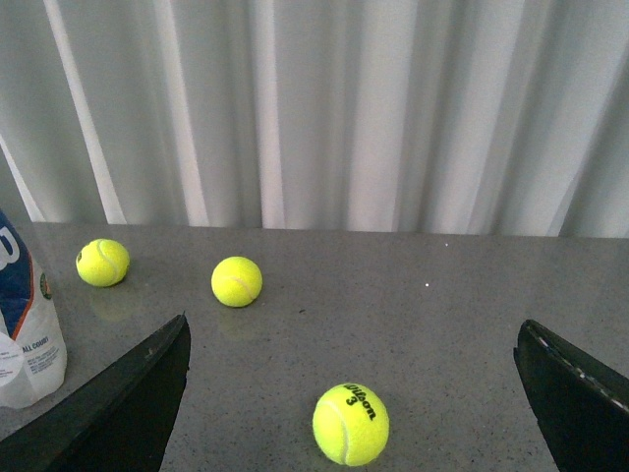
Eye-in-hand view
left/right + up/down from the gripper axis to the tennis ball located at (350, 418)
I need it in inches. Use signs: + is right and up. (0.8, -8.5)
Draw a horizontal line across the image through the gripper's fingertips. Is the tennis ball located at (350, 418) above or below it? below
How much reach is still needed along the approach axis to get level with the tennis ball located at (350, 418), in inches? 5.0
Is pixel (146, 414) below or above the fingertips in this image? below
